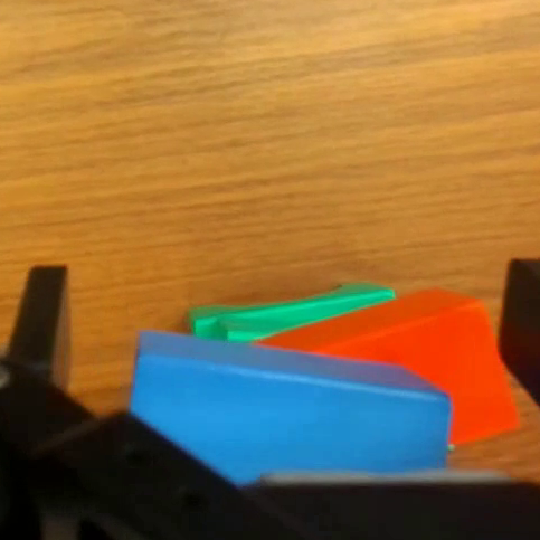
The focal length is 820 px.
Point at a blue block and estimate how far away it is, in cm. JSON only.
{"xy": [265, 410], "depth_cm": 13.9}
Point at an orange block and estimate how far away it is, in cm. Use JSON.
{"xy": [424, 332], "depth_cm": 17.7}
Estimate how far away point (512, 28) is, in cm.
27.1
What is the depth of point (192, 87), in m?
0.27
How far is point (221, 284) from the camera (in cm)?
26.8
